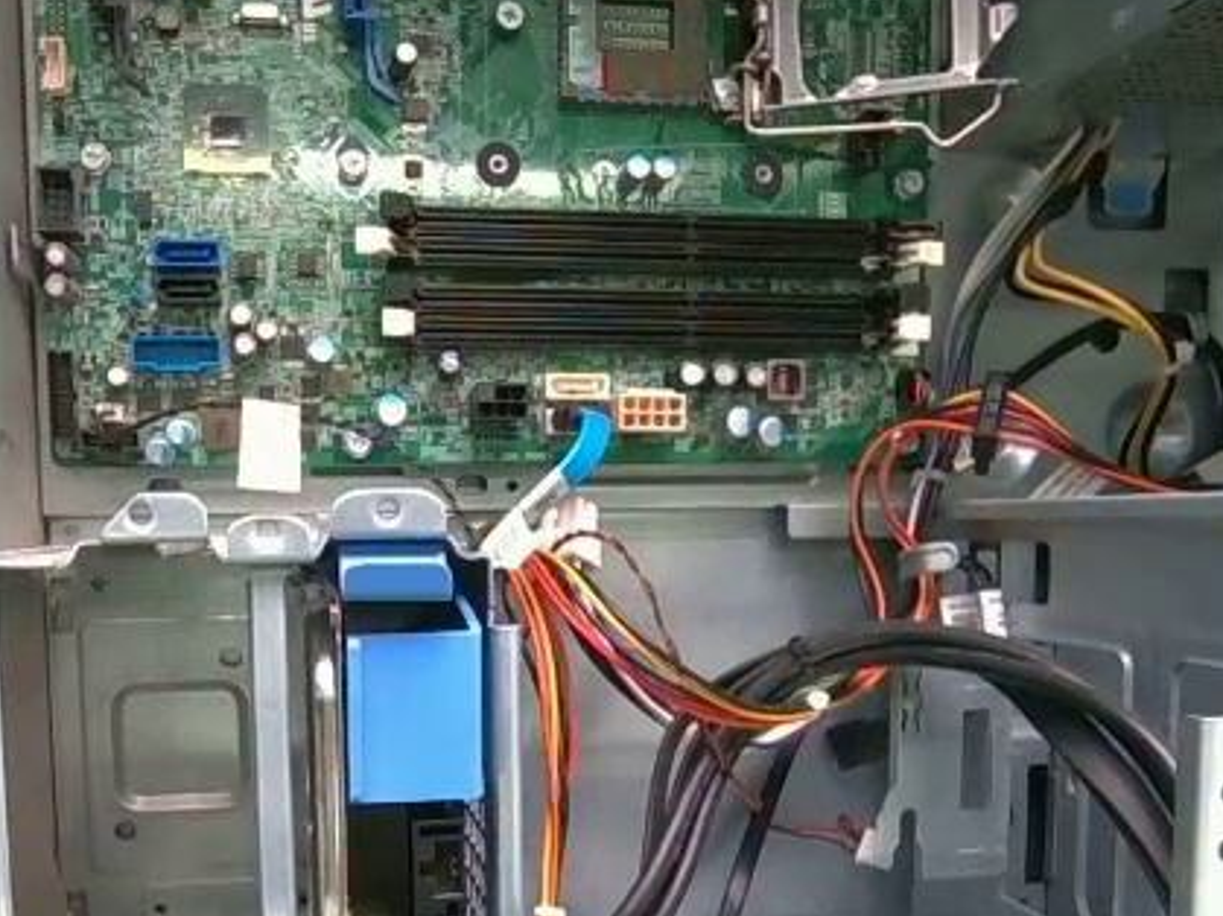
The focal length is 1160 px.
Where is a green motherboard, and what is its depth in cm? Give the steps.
Pixel: (407, 150)
Endpoints: (36, 193), (926, 193)
Apparent span = 926 − 36 = 890 px
Physical span ≈ 24.4 cm
Distance from the camera = focal length × physical span ÷ apparent span = 1160 × 24.4 ÷ 890 = 31.8 cm
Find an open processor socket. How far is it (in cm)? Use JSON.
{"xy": [859, 18], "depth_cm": 32.1}
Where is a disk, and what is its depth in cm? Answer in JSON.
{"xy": [407, 879], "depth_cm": 18.6}
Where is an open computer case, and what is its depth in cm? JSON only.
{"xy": [159, 748], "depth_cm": 32.8}
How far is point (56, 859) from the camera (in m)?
0.324
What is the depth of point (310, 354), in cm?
30.8
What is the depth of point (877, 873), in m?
0.363
